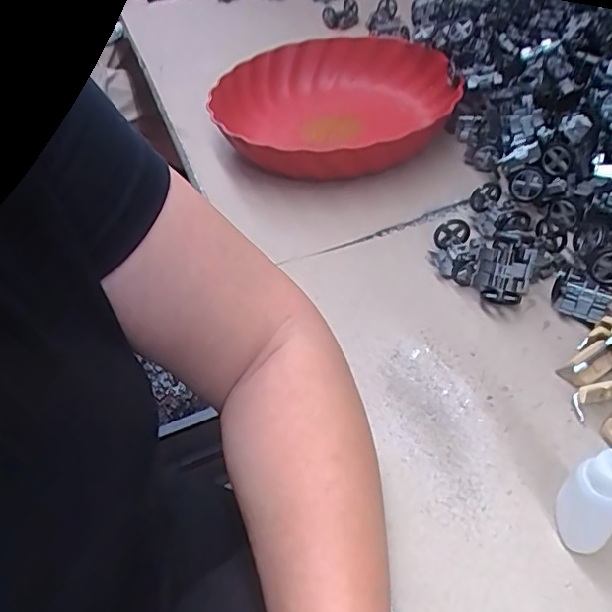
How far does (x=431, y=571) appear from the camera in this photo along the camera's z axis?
10.94 inches

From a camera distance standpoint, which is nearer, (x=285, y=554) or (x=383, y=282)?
(x=285, y=554)

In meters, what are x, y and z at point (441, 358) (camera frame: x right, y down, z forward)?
(0.090, 0.035, 0.371)

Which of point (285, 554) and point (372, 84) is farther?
point (372, 84)

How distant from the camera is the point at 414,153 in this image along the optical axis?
0.54 meters

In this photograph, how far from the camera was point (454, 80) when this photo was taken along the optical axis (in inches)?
23.67

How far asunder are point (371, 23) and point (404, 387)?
2.258 ft

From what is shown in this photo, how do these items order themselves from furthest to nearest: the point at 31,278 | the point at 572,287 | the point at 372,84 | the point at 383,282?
the point at 372,84 → the point at 383,282 → the point at 572,287 → the point at 31,278

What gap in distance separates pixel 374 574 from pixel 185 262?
0.17m

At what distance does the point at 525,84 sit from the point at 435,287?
1.004ft

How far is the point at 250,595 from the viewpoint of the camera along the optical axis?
393mm

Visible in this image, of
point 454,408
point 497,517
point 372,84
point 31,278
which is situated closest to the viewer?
point 31,278

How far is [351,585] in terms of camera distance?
24.1 cm

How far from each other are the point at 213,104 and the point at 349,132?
164mm

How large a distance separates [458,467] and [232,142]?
15.07 inches

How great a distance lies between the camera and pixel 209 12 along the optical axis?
3.441 ft

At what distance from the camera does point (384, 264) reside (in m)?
0.46

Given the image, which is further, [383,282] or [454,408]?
[383,282]

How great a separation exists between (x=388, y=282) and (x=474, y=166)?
0.19 metres

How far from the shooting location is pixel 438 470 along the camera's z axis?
1.039ft

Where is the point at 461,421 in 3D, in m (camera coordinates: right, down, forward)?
(0.094, 0.070, 0.337)

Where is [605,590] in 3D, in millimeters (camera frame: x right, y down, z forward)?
(144, 137, 269)

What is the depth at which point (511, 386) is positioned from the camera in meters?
0.35
